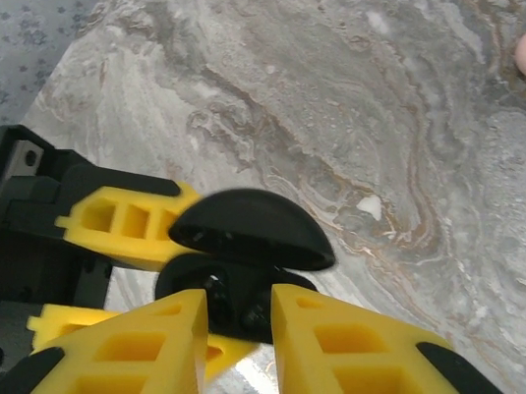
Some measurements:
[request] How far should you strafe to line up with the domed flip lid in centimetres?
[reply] right by 0.3
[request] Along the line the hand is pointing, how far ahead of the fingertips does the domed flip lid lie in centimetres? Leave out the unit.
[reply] 1.4
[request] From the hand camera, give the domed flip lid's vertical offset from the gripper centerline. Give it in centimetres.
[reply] up by 1.3
